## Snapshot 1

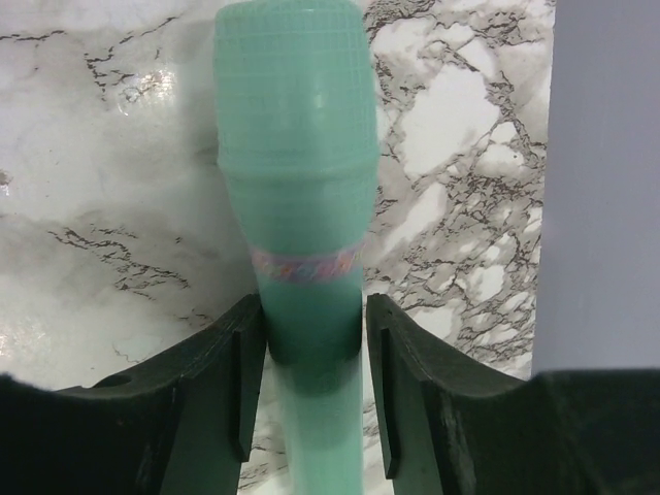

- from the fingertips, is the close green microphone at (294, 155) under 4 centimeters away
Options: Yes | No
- No
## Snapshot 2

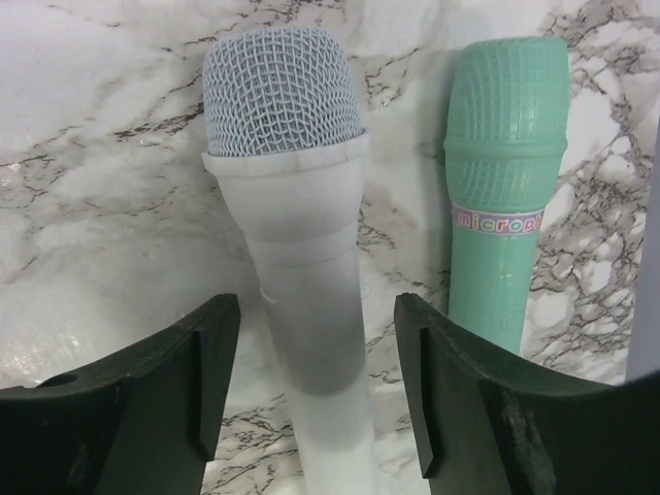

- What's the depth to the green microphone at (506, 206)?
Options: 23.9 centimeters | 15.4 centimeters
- 15.4 centimeters
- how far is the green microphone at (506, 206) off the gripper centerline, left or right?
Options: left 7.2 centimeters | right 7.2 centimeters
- right 7.2 centimeters
